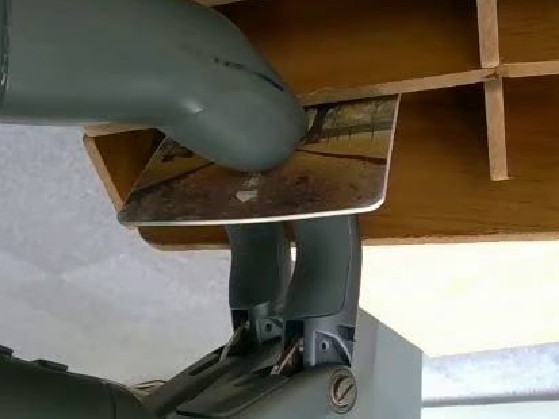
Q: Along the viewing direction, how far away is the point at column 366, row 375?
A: ~126.7 centimeters
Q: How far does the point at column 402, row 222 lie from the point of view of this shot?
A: ~14.4 centimeters
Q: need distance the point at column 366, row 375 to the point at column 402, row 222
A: ~119.2 centimeters
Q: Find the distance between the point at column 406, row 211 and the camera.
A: ~14.6 centimeters
